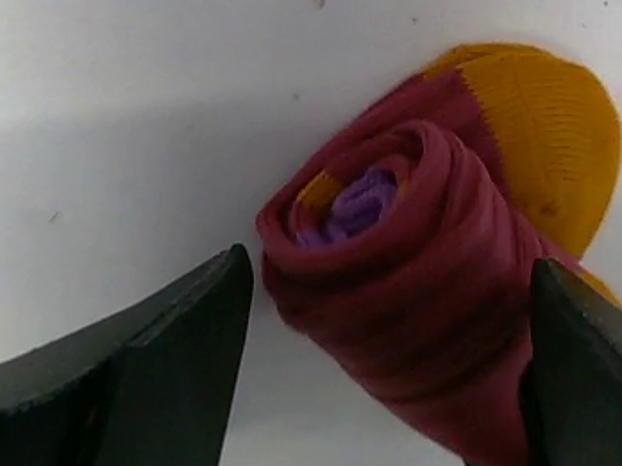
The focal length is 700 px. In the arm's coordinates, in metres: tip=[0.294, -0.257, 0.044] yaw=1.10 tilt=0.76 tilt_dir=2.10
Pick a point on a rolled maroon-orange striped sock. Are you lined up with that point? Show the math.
Rolled maroon-orange striped sock: pixel (420, 236)
Where the gripper would land, going straight down: (389, 269)
Gap right in the image ≈ 0.004 m
Gap up in the image ≈ 0.009 m
Image right, in the arm's axes = (cos(yaw), sin(yaw)) = (cos(1.10), sin(1.10)) = (0.454, 0.891)
Image up, in the arm's axes = (-sin(yaw), cos(yaw)) = (-0.891, 0.454)
Move = gap right × image right + gap up × image up = 0.004 × (0.454, 0.891) + 0.009 × (-0.891, 0.454) = (-0.006, 0.008) m
New position = tip + move = (0.294, -0.257) + (-0.006, 0.008) = (0.288, -0.249) m
Length of the move = √((-0.006)² + 0.008²) = 0.010 m
Lined up (within 0.02 m)? 0.010 < 0.02, so yes
